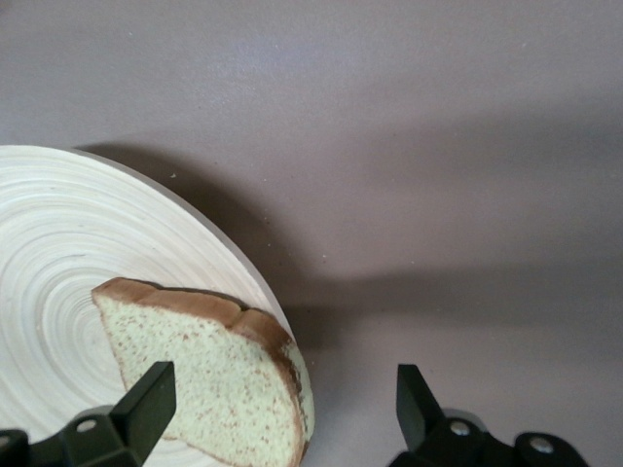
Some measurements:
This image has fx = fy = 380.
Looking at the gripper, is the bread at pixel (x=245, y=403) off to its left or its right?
left
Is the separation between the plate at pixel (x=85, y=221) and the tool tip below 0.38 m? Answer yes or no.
yes
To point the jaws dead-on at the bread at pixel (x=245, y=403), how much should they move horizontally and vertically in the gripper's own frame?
left: 2.8 cm, then down: 4.3 cm
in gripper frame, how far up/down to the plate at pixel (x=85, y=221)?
up: 6.0 cm
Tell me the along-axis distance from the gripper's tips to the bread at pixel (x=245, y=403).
4.8 cm
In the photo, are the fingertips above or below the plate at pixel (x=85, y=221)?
below
